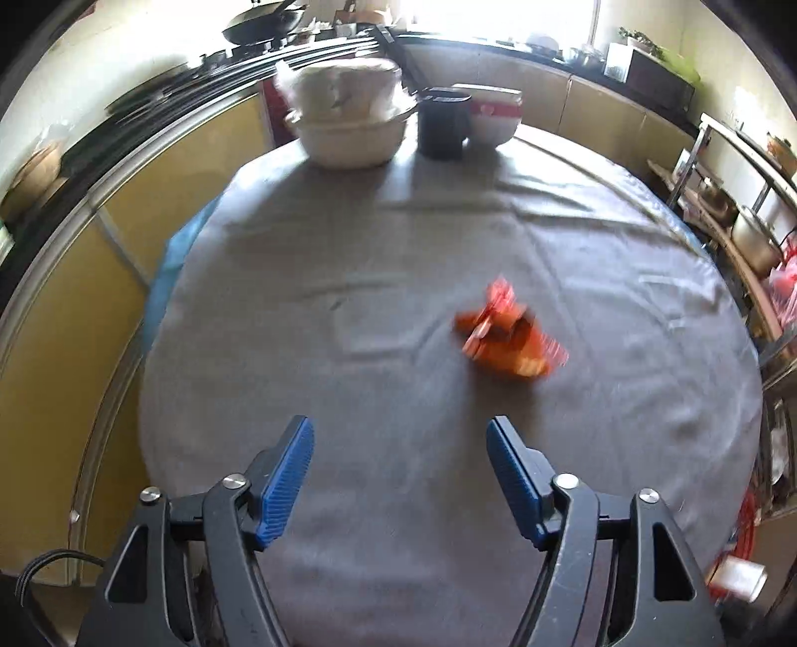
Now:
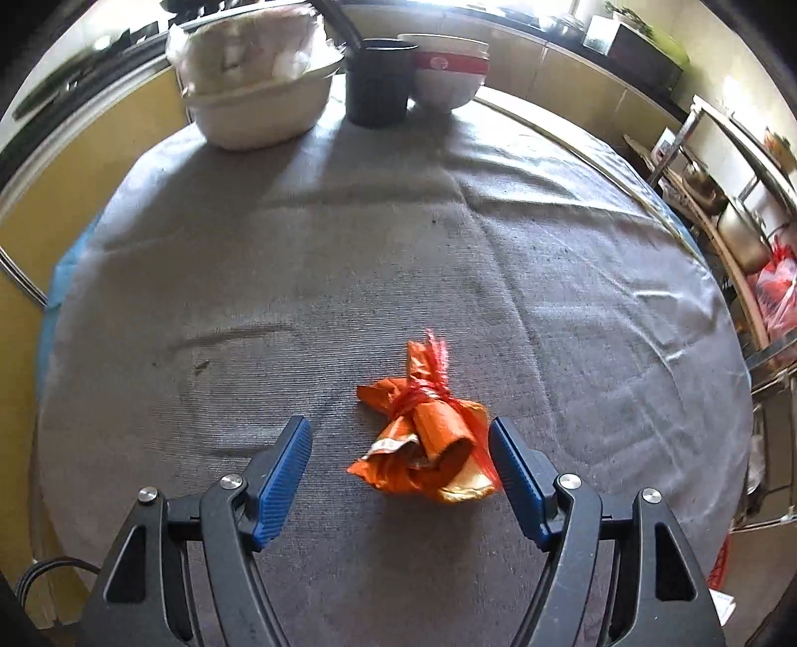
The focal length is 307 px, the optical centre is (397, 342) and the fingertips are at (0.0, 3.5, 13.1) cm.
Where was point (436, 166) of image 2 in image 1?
[489, 190]
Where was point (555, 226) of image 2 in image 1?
[578, 231]
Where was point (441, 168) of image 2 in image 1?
[492, 191]
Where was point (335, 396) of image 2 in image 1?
[436, 324]
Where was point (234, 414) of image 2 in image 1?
[364, 333]
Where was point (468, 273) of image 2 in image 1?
[518, 259]
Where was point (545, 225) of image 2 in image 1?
[571, 230]
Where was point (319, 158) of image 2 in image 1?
[402, 181]
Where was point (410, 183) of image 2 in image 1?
[471, 200]
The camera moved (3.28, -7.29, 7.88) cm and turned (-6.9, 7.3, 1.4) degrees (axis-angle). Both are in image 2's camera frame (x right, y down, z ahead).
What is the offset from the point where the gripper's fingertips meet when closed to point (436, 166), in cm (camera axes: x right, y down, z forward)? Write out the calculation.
Same point in image 1: (489, 190)
Lens distortion: too large to triangulate
Depth ≈ 25.6 cm
Right of the camera ≈ 3.6 cm
Down from the camera ≈ -16.7 cm
Offset = (right, down, depth) − fingertips = (3.6, -16.7, 25.6) − (0.0, 3.5, 13.1) = (3.6, -20.2, 12.5) cm
Between the fingers? no
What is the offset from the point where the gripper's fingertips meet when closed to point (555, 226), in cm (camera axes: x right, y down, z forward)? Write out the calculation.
Same point in image 1: (578, 231)
Lens distortion: too large to triangulate
Depth ≈ 24.2 cm
Right of the camera ≈ 14.5 cm
Down from the camera ≈ -10.7 cm
Offset = (right, down, depth) − fingertips = (14.5, -10.7, 24.2) − (0.0, 3.5, 13.1) = (14.5, -14.2, 11.1) cm
Between the fingers? no
